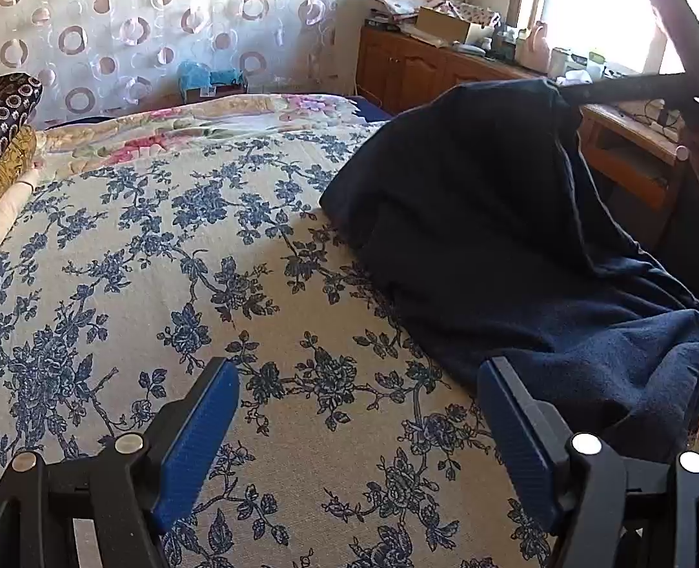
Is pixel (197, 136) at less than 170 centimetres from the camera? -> Yes.
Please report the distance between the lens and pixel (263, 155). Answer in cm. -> The camera is 37.3 centimetres from pixel (263, 155).
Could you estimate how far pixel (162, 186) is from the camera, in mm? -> 315 millimetres from the camera.
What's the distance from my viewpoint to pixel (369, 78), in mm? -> It's about 1991 millimetres away.
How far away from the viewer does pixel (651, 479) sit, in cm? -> Roughly 5.8 centimetres from the viewpoint.
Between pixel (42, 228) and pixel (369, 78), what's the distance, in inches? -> Just about 81.9 inches.
